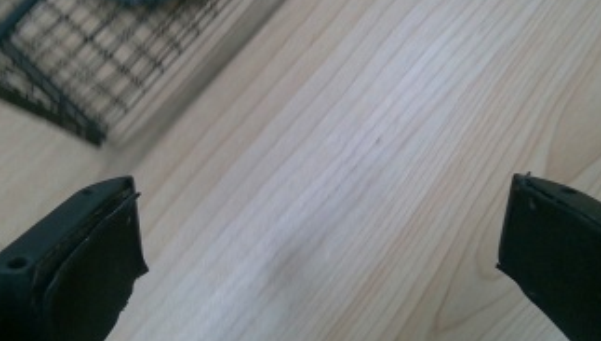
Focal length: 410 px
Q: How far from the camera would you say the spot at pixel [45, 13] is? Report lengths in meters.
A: 0.222 meters
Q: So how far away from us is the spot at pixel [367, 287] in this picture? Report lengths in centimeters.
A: 17.1 centimeters
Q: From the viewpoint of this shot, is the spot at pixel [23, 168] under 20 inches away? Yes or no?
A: yes
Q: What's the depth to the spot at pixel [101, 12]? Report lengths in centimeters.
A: 21.3 centimeters
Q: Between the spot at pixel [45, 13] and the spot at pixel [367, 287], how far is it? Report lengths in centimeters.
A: 22.9 centimeters
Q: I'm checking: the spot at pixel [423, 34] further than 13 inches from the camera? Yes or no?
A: no
